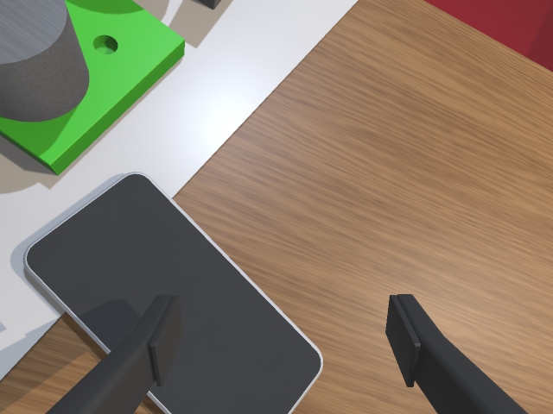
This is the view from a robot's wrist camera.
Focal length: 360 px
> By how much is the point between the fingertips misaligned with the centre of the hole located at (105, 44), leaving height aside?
16.3cm
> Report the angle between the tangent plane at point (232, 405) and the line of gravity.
90 degrees
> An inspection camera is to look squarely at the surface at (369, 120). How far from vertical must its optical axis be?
0 degrees
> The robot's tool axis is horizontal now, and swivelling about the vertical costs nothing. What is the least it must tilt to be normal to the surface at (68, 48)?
0 degrees
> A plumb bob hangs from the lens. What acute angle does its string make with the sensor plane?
67 degrees
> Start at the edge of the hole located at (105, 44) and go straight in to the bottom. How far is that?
0.6cm
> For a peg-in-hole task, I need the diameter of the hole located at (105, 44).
1.3cm
